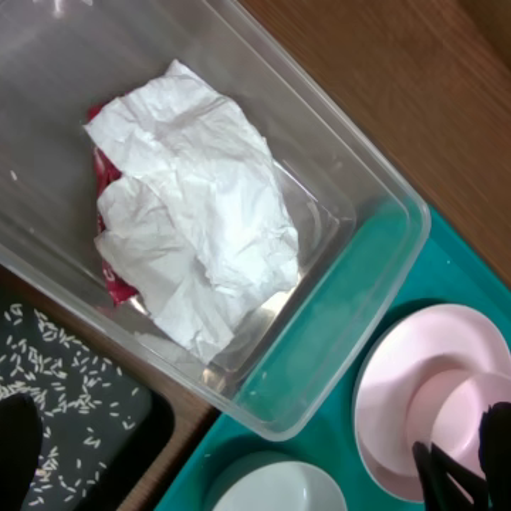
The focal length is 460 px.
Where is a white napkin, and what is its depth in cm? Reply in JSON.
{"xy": [196, 242], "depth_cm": 30.4}
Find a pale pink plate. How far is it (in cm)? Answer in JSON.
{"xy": [446, 339], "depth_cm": 44.3}
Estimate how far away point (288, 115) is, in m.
0.339
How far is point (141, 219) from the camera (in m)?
0.288
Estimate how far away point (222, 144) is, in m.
0.309
